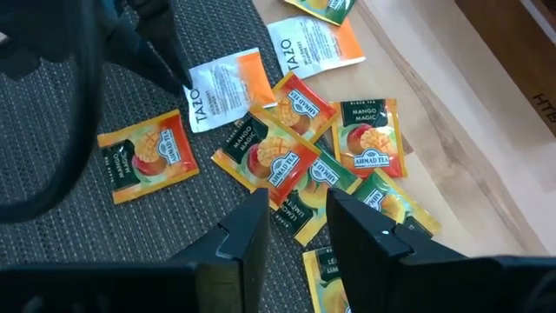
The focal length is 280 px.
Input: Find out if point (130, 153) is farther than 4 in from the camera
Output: Yes
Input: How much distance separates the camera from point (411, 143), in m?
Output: I'd estimate 0.270 m.
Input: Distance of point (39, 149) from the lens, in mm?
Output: It's roughly 257 mm from the lens.
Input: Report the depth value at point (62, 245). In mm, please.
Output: I'd say 241 mm.
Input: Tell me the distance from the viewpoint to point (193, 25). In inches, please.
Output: 11.3 in.
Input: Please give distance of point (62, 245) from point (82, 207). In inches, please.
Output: I get 1.4 in.
